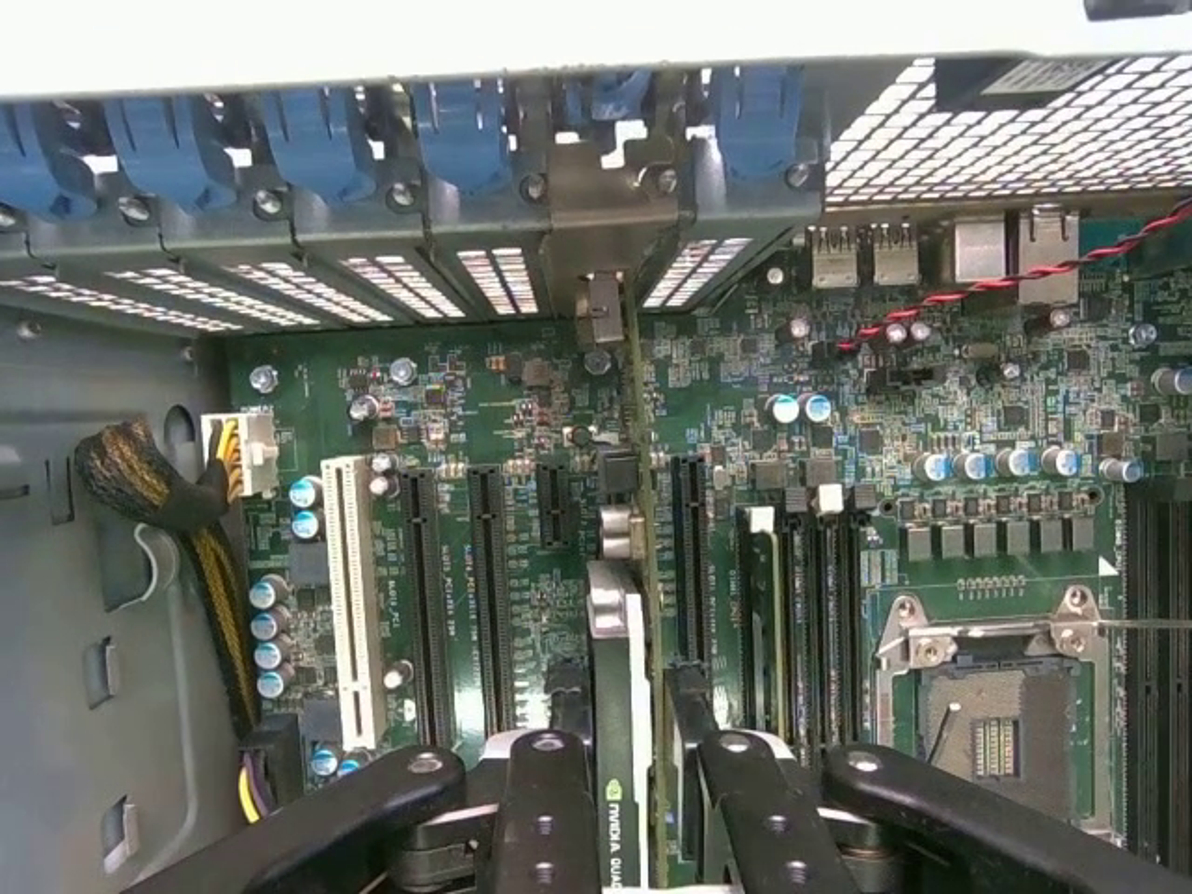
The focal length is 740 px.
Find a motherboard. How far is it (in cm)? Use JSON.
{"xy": [876, 535], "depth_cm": 22.8}
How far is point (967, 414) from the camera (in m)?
0.227
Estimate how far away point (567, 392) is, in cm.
22.3
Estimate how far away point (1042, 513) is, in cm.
22.9
